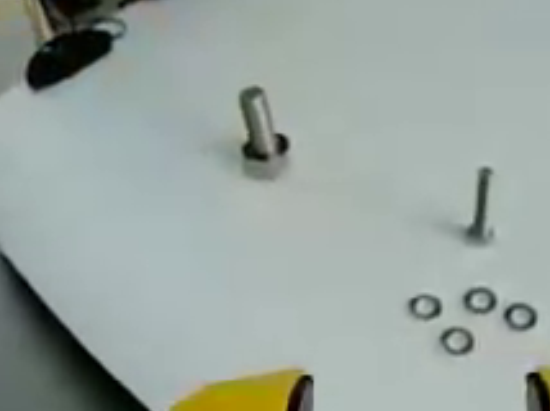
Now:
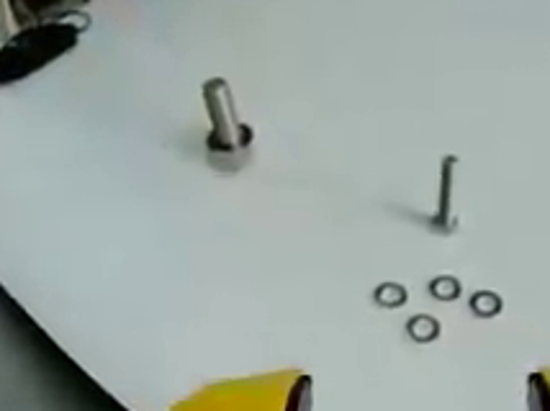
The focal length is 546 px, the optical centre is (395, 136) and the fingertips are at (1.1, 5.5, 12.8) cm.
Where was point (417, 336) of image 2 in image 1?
[451, 349]
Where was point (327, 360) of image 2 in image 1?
[355, 372]
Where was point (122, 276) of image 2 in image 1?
[155, 283]
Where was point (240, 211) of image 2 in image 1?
[274, 221]
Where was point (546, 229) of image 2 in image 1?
out of view
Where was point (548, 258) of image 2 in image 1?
out of view
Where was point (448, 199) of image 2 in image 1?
[484, 210]
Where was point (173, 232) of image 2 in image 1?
[207, 240]
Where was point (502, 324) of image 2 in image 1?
[536, 338]
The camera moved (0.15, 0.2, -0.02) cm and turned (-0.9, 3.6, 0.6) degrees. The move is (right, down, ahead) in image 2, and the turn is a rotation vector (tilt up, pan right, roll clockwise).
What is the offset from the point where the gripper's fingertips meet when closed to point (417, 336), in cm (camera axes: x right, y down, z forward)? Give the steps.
Match in image 1: (451, 349)
Lens distortion: too large to triangulate
Depth by eye: about 28.3 cm
Right of the camera: about 1.2 cm
Down from the camera: about 11.0 cm
From the fingertips = (right, down, depth) - fingertips = (1.2, 11.0, 28.3) - (1.1, 5.5, 12.8) = (0.1, 5.5, 15.5) cm
Would closing now pinch that exact spot? no
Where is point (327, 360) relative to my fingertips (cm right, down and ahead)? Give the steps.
Match in image 1: (355, 372)
Lens distortion: too large to triangulate
Depth by eye: about 27.2 cm
Right of the camera: about -3.6 cm
Down from the camera: about 12.0 cm
From the fingertips = (right, down, depth) - fingertips = (-3.6, 12.0, 27.2) - (1.1, 5.5, 12.8) = (-4.7, 6.5, 14.4) cm
Would closing now pinch that exact spot? no
